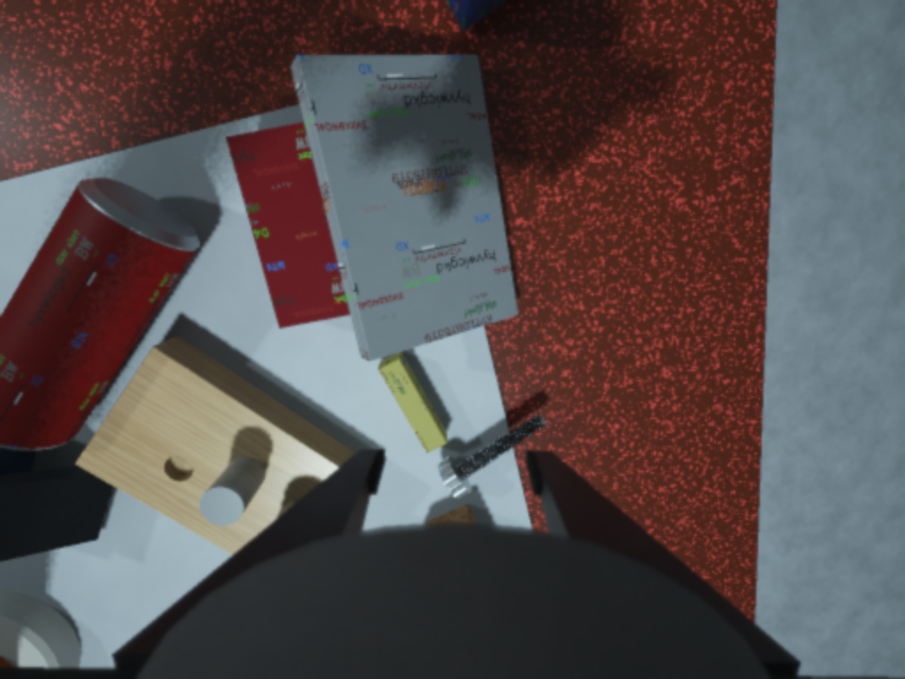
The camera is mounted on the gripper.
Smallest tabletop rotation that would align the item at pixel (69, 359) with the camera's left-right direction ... 53°
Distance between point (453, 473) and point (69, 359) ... 20 cm
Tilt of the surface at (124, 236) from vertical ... 69°
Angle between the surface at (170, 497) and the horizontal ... 0°
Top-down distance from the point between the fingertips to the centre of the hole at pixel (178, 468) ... 16 cm
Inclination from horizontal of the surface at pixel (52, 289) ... 8°
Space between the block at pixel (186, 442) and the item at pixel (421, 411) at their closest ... 3 cm
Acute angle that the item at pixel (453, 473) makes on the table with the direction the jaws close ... 35°
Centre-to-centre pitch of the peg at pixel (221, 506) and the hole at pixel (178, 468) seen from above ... 4 cm
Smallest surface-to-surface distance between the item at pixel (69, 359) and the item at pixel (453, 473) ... 17 cm
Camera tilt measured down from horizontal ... 77°
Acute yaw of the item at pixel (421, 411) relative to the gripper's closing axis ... 62°
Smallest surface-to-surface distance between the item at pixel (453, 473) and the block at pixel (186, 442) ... 4 cm
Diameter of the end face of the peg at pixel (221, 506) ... 2 cm
